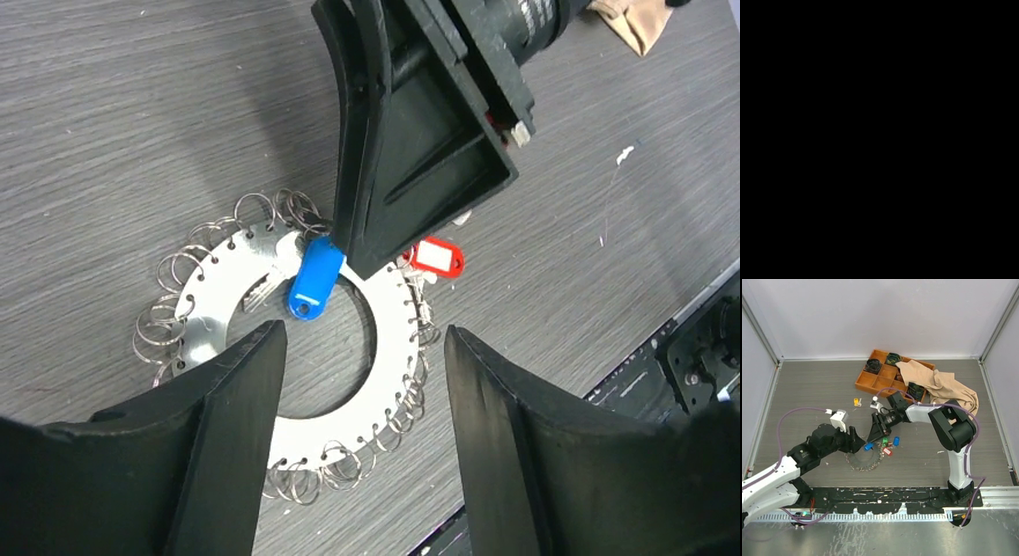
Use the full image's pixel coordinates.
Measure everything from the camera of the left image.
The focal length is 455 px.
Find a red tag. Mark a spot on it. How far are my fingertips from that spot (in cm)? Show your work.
Where the fingertips would meet: pixel (364, 332), depth ≈ 14.9 cm
Red tag: pixel (438, 258), depth ≈ 30.0 cm
Ahead = object depth − fingertip depth = 30.0 − 14.9 = 15.1 cm
Right of the fingertips ≈ 4.7 cm
Down from the fingertips ≈ -3.1 cm
Distance = √(ahead² + right² + down²) = √(15.1² + 4.7² + (-3.1)²) = 16.1 cm
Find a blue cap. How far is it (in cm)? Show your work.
Location: (314, 277)
Edge pixels: (298, 271), (333, 285)
Apparent span = √((333 − 298)² + (285 − 271)²) = 38 px
True span ≈ 2.1 cm
Depth = focal length × true span / apparent span = 455 × 2.1 / 38 = 25.1 cm
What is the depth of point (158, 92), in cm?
24.0
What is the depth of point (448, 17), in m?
0.159
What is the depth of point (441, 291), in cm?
30.3
